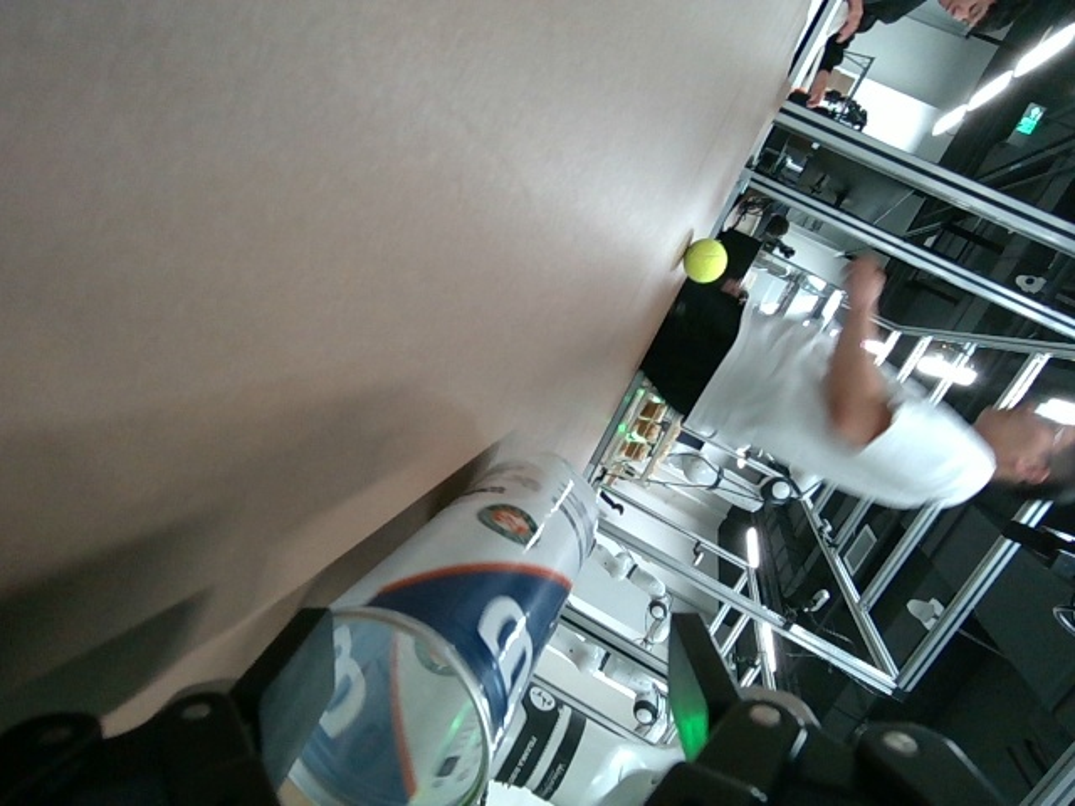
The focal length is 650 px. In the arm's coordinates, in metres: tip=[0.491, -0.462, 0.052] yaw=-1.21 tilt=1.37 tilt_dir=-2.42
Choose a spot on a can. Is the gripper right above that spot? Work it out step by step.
Can: pixel (439, 650)
Going straight down, the gripper lands at: (301, 537)
Error right in the picture ≈ -0.008 m (measured parallel to the ground, though from here the point appears right of the landing spot)
Error up in the picture ≈ -0.011 m
Picture right, in the arm's axes = (cos(yaw), sin(yaw)) = (cos(-1.21), sin(-1.21)) = (0.353, -0.936)
Picture up, in the arm's axes = (-sin(yaw), cos(yaw)) = (0.936, 0.353)
Move = error right · picture right + error up · picture up = -0.008 · (0.353, -0.936) + (-0.011) · (0.936, 0.353) = (-0.013, 0.004) m
Goal = tip + move = (0.491, -0.462) + (-0.013, 0.004) = (0.478, -0.458) m
Distance to move = √((-0.013)² + 0.004²) = 0.014 m
Lined up (within 0.02 m)? 0.014 < 0.02, so yes
